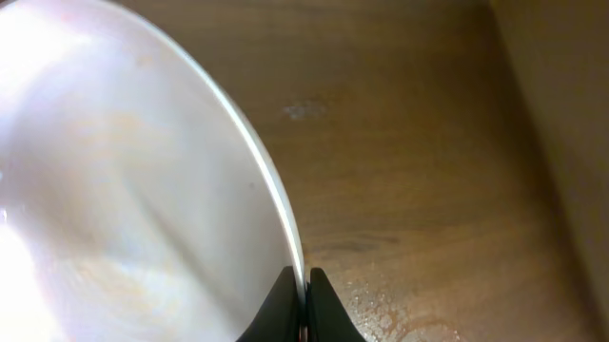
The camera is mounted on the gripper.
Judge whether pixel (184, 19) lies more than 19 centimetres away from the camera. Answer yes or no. yes
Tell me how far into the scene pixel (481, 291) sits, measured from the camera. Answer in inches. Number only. 15.9
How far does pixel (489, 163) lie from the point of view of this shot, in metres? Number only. 0.483
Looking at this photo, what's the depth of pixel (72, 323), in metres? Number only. 0.139
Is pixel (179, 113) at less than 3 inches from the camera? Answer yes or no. no
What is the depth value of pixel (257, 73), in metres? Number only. 0.360
